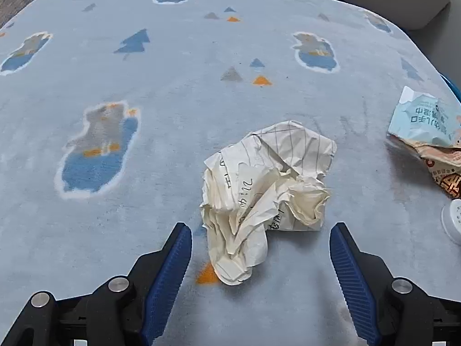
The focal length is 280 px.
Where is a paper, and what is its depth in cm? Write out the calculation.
Pixel: (262, 182)
Opposite edges: (231, 145), (291, 230)
Size in the image = sqrt((291 - 231)**2 + (230 - 145)**2) = 104 px
Physical size ~ 5.5 cm
Depth = focal length * physical size / size in the image = 280 * 5.5 / 104 = 14.8 cm
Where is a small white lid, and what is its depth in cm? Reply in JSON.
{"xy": [458, 217], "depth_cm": 17.9}
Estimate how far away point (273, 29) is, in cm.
31.3
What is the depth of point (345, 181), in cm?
19.3
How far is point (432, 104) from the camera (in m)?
0.221
